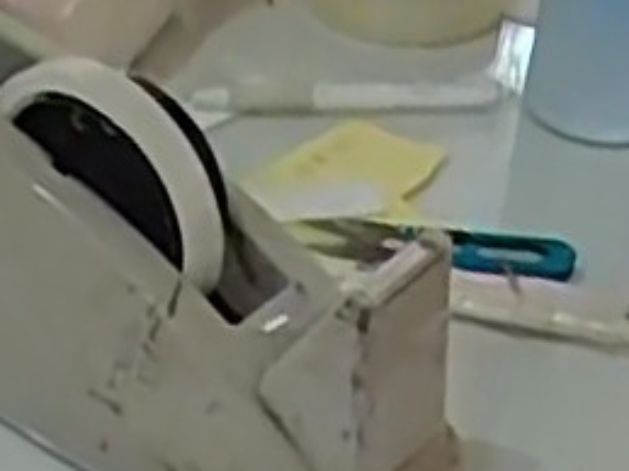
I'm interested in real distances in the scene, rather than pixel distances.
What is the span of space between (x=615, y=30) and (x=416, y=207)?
0.458ft

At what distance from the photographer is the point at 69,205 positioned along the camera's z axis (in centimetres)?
48.5

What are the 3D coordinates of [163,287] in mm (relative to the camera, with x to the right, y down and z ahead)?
(-44, 15, 475)

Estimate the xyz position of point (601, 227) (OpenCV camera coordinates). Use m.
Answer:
(0.130, -0.004, 0.715)

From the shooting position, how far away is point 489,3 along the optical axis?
746mm

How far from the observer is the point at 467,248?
1.999 ft

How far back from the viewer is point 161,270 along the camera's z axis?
1.566 feet

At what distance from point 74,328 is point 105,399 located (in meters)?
0.024

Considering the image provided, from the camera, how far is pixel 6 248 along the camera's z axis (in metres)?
0.499

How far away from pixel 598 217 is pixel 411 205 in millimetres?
107

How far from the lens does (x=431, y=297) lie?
17.92 inches

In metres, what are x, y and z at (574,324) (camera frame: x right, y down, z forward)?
(0.095, 0.032, 0.579)

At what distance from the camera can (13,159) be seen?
489mm

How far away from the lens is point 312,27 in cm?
75.5

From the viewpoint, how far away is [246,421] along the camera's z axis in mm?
468
